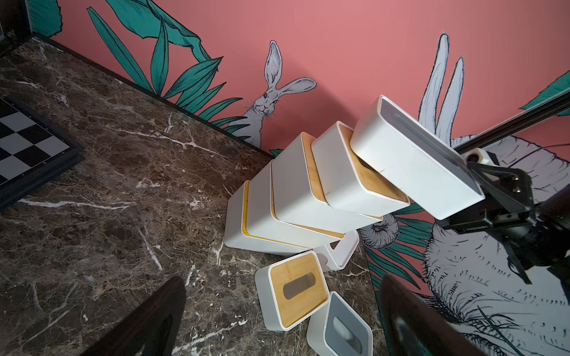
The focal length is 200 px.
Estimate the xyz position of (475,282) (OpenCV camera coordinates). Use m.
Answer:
(0.586, 0.308, 0.596)

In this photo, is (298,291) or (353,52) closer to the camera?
(298,291)

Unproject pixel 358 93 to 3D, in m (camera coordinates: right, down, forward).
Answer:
(0.232, -0.220, 0.587)

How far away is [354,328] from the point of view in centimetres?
53.1

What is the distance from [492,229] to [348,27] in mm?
466

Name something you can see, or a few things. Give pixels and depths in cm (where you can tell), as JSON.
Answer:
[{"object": "checkerboard panel", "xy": [27, 144]}, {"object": "grey-lidded box", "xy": [413, 163], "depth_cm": 26.6}]

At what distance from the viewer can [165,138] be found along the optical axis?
1.640 feet

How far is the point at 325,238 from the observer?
0.443 meters

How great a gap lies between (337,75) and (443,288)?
71.6 cm

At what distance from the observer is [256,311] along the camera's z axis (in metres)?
0.448

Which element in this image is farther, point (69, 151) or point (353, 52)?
point (353, 52)

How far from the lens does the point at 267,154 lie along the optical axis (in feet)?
2.399

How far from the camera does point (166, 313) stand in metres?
0.082

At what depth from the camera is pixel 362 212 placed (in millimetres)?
334

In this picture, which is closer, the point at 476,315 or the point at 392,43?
the point at 392,43

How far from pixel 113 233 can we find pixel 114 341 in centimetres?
38.8

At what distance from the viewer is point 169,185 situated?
45.3 cm

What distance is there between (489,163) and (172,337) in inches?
16.47
